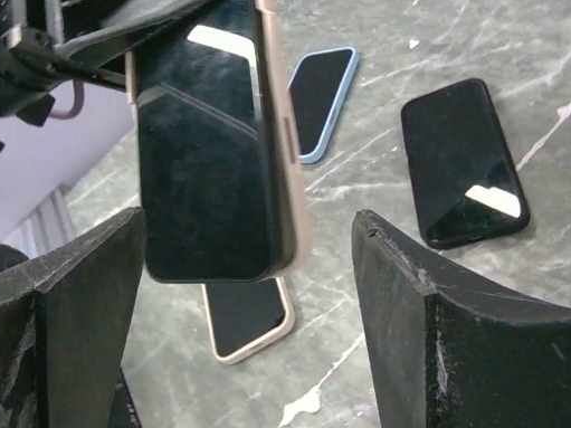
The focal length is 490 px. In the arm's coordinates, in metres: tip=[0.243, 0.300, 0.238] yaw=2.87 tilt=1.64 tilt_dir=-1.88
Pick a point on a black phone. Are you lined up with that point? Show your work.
Black phone: at (470, 205)
Where the gripper would land if lowered straight down: (464, 418)
Gap right in the image ≈ 0.045 m
Gap up in the image ≈ 0.132 m
Image right, in the arm's axes = (cos(yaw), sin(yaw)) = (cos(2.87), sin(2.87)) = (-0.963, 0.268)
Image up, in the arm's axes = (-sin(yaw), cos(yaw)) = (-0.268, -0.963)
Move = gap right * image right + gap up * image up = 0.045 * (-0.963, 0.268) + 0.132 * (-0.268, -0.963) = (-0.079, -0.115) m
Target = tip + move = (0.243, 0.300) + (-0.079, -0.115) = (0.164, 0.185) m
Length of the move = sqrt((-0.079)^2 + (-0.115)^2) = 0.140 m
Lined up (within 0.02 m)? 0.140 >= 0.02, so no
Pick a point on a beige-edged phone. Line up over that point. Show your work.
Beige-edged phone: at (250, 315)
Where the gripper would land if lowered straight down: (464, 418)
Gap right in the image ≈ -0.144 m
Gap up in the image ≈ 0.096 m
Image right, in the arm's axes = (cos(yaw), sin(yaw)) = (cos(2.87), sin(2.87)) = (-0.963, 0.268)
Image up, in the arm's axes = (-sin(yaw), cos(yaw)) = (-0.268, -0.963)
Move = gap right * image right + gap up * image up = -0.144 * (-0.963, 0.268) + 0.096 * (-0.268, -0.963) = (0.113, -0.131) m
Target = tip + move = (0.243, 0.300) + (0.113, -0.131) = (0.356, 0.169) m
Length of the move = sqrt(0.113^2 + (-0.131)^2) = 0.173 m
Already lined up (within 0.02 m)? 0.173 >= 0.02, so no
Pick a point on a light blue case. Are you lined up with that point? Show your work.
Light blue case: at (313, 157)
Where the gripper would land if lowered straight down: (464, 418)
Gap right in the image ≈ -0.076 m
Gap up in the image ≈ 0.242 m
Image right, in the arm's axes = (cos(yaw), sin(yaw)) = (cos(2.87), sin(2.87)) = (-0.963, 0.268)
Image up, in the arm's axes = (-sin(yaw), cos(yaw)) = (-0.268, -0.963)
Move = gap right * image right + gap up * image up = -0.076 * (-0.963, 0.268) + 0.242 * (-0.268, -0.963) = (0.008, -0.253) m
Target = tip + move = (0.243, 0.300) + (0.008, -0.253) = (0.251, 0.047) m
Length of the move = sqrt(0.008^2 + (-0.253)^2) = 0.253 m
Lined up (within 0.02 m)? 0.253 >= 0.02, so no
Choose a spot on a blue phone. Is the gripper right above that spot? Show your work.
Blue phone: at (323, 75)
Where the gripper would land if lowered straight down: (464, 418)
Gap right in the image ≈ -0.052 m
Gap up in the image ≈ 0.349 m
Image right, in the arm's axes = (cos(yaw), sin(yaw)) = (cos(2.87), sin(2.87)) = (-0.963, 0.268)
Image up, in the arm's axes = (-sin(yaw), cos(yaw)) = (-0.268, -0.963)
Move = gap right * image right + gap up * image up = -0.052 * (-0.963, 0.268) + 0.349 * (-0.268, -0.963) = (-0.043, -0.350) m
Target = tip + move = (0.243, 0.300) + (-0.043, -0.350) = (0.200, -0.050) m
Length of the move = sqrt((-0.043)^2 + (-0.350)^2) = 0.353 m
Lined up (within 0.02 m)? 0.353 >= 0.02, so no
